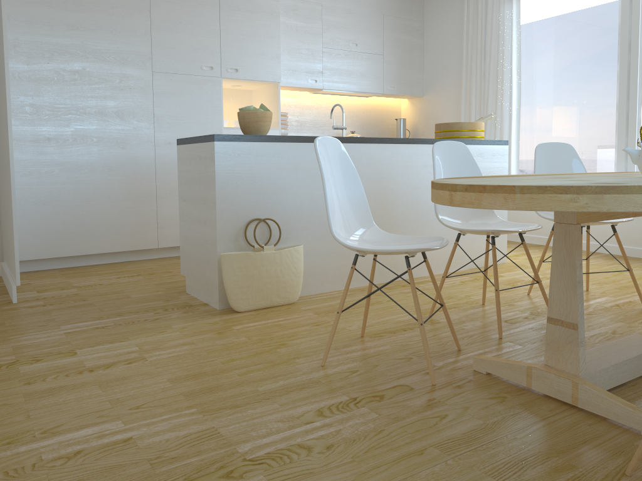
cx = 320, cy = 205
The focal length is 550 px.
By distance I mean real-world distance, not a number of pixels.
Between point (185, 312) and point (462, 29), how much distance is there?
434cm

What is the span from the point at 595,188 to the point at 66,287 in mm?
3296

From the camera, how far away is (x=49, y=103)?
4.12 metres

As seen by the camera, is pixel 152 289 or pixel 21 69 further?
pixel 21 69

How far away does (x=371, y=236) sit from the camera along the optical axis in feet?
7.79

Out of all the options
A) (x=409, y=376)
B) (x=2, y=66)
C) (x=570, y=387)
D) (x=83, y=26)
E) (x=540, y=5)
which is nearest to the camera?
(x=570, y=387)

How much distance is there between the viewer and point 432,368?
1.98 meters

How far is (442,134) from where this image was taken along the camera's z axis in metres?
4.24

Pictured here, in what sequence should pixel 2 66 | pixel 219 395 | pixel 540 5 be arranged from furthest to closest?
pixel 540 5
pixel 2 66
pixel 219 395

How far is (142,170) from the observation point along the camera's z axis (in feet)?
14.8

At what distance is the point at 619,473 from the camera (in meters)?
1.40

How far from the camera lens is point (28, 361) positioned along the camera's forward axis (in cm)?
225

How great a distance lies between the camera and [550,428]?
1.64 metres

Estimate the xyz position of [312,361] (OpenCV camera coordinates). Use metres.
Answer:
(-0.03, 0.62, 2.22)

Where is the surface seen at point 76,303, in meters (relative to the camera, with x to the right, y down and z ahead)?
(-1.41, 0.56, 3.19)

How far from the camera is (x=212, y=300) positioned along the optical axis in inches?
121

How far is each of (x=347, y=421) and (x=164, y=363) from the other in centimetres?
87

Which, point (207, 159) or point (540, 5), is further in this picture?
point (540, 5)

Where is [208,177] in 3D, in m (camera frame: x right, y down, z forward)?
(-0.62, -0.15, 3.04)

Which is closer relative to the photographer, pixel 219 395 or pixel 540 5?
pixel 219 395

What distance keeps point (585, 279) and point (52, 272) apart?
377 centimetres

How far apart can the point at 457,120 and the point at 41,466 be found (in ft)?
17.5

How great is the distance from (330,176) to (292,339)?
30.5 inches
